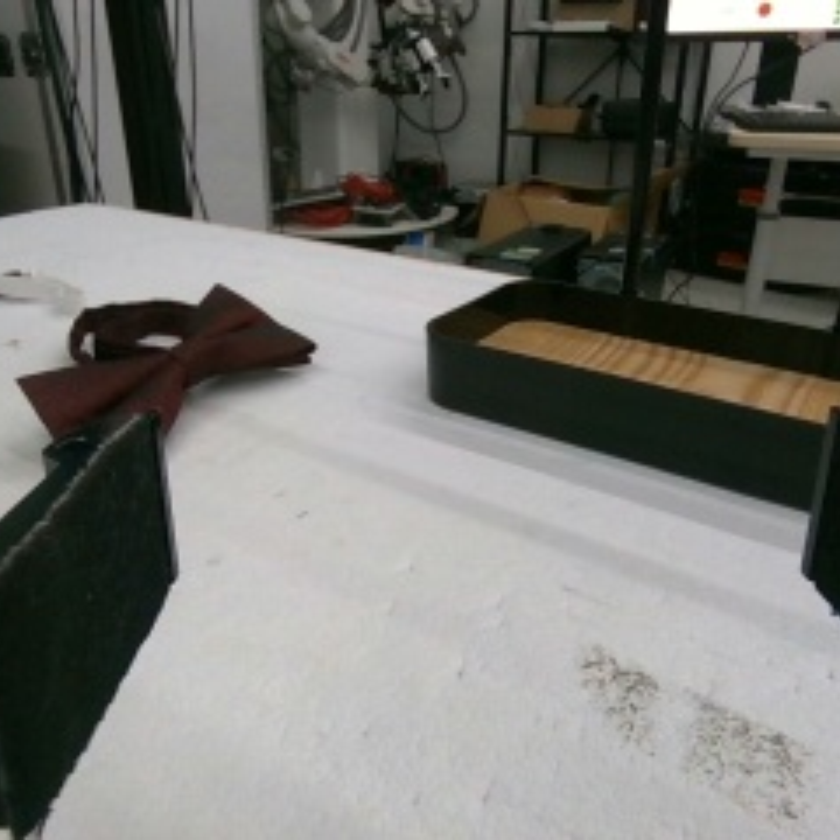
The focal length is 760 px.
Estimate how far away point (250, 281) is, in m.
0.477
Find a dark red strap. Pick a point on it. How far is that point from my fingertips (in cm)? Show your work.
Where the fingertips would meet: pixel (470, 462), depth ≈ 11.2 cm
Dark red strap: pixel (134, 376), depth ≈ 28.2 cm
Ahead = object depth − fingertip depth = 28.2 − 11.2 = 17.0 cm
Right of the fingertips ≈ -11.1 cm
Down from the fingertips ≈ -2.2 cm
Distance = √(ahead² + right² + down²) = √(17.0² + (-11.1)² + (-2.2)²) = 20.4 cm
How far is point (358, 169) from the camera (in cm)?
319.6
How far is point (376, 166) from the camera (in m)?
3.267
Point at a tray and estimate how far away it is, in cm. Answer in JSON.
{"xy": [596, 393], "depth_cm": 26.7}
